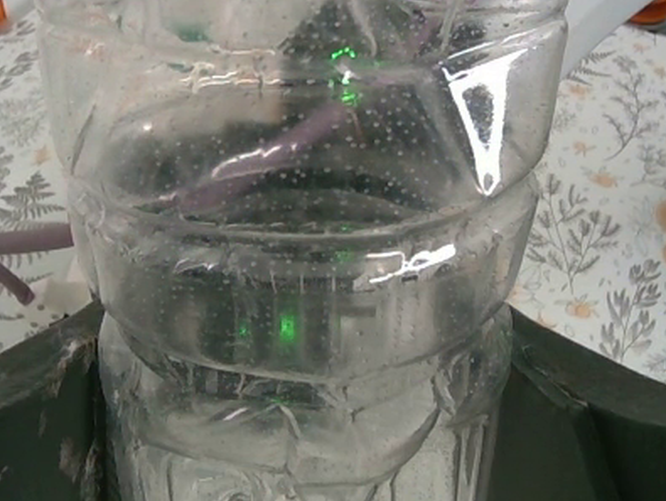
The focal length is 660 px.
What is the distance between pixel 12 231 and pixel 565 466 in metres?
0.530

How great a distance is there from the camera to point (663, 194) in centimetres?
57.6

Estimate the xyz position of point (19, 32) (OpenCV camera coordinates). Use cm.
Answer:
(-33.5, -23.2, 67.0)

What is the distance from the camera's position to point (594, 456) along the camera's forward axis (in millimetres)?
74

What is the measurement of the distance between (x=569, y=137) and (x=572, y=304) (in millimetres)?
181

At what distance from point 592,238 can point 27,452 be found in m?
0.529

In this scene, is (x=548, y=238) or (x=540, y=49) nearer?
(x=540, y=49)

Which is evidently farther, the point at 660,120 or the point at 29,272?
the point at 660,120

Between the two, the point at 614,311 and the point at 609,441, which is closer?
the point at 609,441

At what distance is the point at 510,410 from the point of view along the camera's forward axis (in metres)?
0.101

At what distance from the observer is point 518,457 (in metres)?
0.097

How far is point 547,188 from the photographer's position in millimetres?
574

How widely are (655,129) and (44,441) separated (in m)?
0.650

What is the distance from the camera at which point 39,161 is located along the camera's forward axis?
56.8 cm

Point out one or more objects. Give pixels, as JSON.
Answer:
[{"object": "colourless bottle", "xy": [307, 127]}]

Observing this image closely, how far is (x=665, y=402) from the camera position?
0.079 meters

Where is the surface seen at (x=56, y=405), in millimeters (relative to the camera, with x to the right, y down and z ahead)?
(-36, 20, 86)

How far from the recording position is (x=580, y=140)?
0.608 meters
